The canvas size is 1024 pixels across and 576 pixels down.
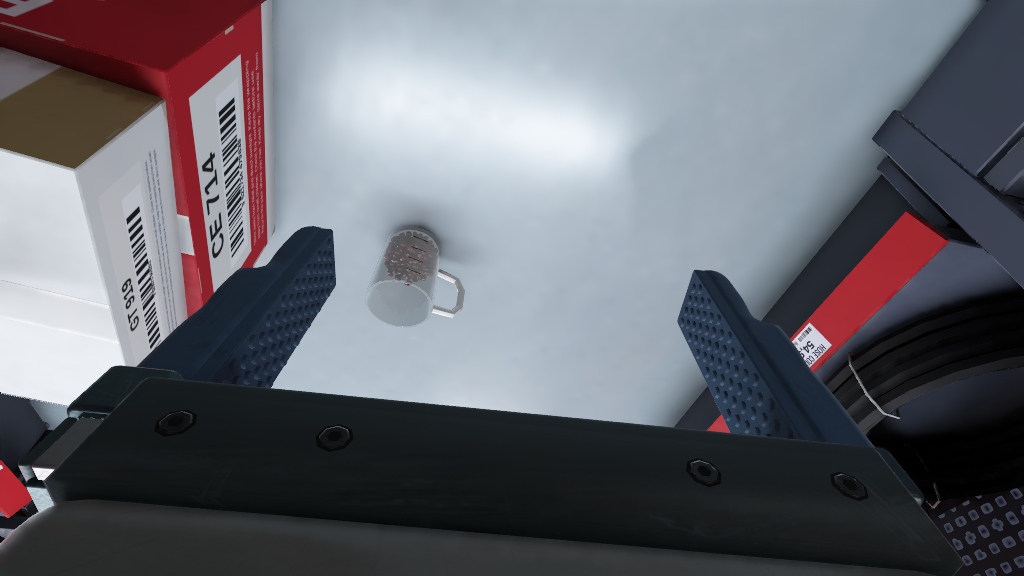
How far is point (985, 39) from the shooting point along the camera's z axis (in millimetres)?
473

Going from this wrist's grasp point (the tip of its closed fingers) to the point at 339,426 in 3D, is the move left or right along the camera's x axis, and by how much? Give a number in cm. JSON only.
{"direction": "left", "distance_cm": 2.4}

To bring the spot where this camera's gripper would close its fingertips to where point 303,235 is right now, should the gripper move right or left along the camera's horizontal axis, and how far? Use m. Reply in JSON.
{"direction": "left", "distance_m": 0.060}

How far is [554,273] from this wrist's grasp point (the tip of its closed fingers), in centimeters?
57.8

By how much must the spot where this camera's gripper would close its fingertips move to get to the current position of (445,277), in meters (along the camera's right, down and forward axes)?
(-0.091, -0.011, 0.541)

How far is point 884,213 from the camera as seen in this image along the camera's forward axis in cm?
59.1

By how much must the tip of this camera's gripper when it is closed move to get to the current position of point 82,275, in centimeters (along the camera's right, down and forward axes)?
(-29.4, -0.5, 19.0)

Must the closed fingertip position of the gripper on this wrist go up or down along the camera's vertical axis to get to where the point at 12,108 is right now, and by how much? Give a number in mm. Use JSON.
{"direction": "up", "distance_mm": 105}

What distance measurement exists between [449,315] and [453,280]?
0.064 meters

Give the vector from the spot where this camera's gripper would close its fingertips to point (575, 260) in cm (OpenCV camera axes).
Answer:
(8.8, -3.5, 55.7)

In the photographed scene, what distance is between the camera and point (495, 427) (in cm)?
7.4

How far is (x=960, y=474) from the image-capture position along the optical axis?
0.647 m

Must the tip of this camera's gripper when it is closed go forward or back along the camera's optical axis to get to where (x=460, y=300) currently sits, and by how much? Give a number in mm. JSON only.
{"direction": "forward", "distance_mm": 519}

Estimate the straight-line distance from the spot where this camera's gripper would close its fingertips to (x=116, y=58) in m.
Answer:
0.363

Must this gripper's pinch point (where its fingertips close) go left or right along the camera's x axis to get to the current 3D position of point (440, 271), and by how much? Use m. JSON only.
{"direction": "left", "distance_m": 0.097}

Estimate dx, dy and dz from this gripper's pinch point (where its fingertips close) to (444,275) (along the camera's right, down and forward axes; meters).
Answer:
(-0.092, -0.013, 0.540)

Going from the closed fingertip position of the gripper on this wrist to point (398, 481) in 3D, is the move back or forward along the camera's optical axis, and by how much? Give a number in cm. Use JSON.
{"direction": "back", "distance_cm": 10.0}

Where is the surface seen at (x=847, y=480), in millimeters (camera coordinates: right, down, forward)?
(47, 27, 73)

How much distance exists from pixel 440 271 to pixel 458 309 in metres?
0.066
